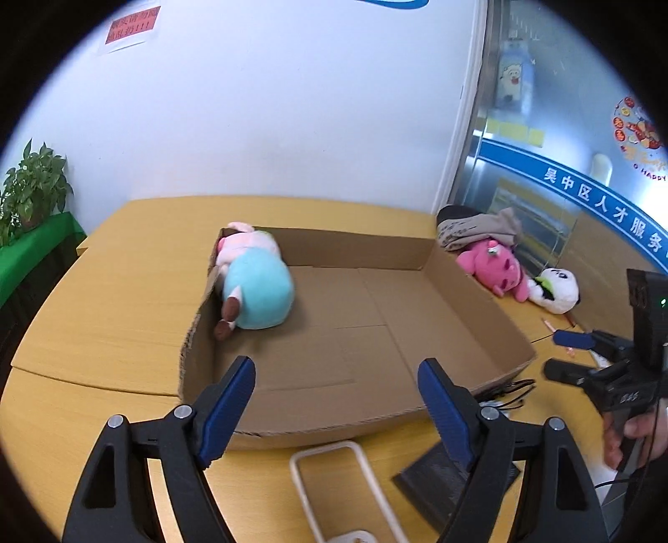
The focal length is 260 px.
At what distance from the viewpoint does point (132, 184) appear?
0.701 metres

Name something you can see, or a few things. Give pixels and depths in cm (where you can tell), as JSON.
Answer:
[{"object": "bench", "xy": [104, 334]}, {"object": "cardboard box", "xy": [480, 293], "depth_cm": 40.2}]

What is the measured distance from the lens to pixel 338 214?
854 mm

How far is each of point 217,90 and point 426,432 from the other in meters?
1.035

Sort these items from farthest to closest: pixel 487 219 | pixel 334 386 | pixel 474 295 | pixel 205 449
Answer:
pixel 487 219 → pixel 474 295 → pixel 334 386 → pixel 205 449

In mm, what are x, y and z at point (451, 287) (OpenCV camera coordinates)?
(234, 0, 475)

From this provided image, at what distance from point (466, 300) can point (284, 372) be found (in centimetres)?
34.6

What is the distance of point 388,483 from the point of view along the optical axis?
0.666 feet

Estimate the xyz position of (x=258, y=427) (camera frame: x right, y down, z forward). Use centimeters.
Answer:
(-7.9, 14.6, 23.1)

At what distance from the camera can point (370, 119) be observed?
0.806m

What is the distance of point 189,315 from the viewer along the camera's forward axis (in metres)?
0.352

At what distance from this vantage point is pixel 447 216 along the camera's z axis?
0.882 meters

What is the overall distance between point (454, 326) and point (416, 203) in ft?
2.658

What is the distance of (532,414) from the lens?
282 millimetres

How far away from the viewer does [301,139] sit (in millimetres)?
805

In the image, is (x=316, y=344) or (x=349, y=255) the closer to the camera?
(x=316, y=344)

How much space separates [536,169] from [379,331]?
88.7 cm

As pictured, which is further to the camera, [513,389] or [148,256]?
[148,256]
